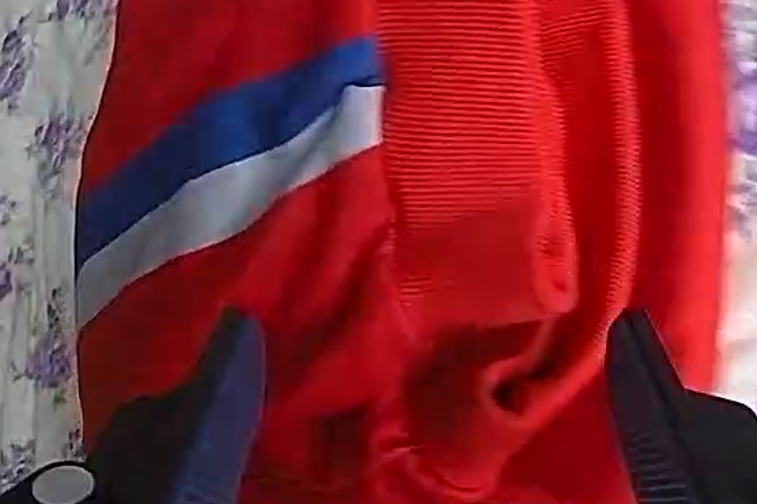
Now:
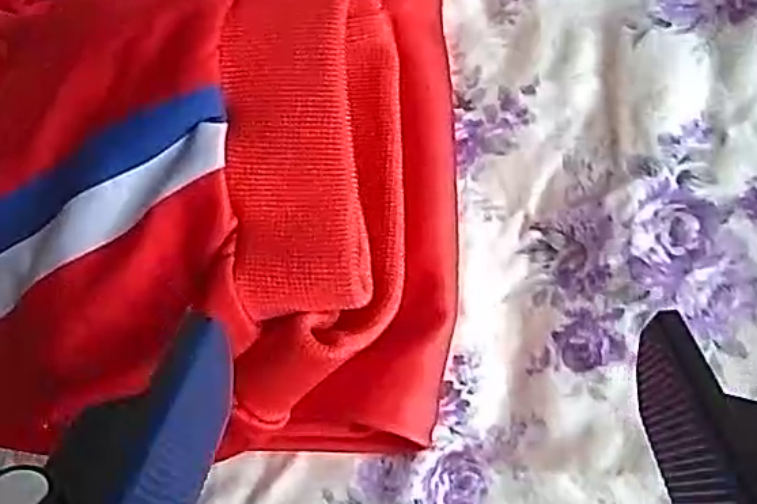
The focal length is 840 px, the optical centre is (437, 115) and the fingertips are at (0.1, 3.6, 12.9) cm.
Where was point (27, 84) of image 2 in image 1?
[169, 54]
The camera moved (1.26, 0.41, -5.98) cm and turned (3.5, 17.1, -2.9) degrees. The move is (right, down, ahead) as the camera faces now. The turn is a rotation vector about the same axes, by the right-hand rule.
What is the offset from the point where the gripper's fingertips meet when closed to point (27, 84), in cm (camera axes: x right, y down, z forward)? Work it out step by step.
Match in image 1: (169, 54)
Lens distortion: too large to triangulate
Estimated depth ≈ 27.2 cm
Right of the camera ≈ -14.5 cm
Down from the camera ≈ -1.1 cm
From the fingertips = (right, down, depth) - fingertips = (-14.5, -1.1, 27.2) - (0.1, 3.6, 12.9) = (-14.6, -4.7, 14.3) cm
Between the fingers? no
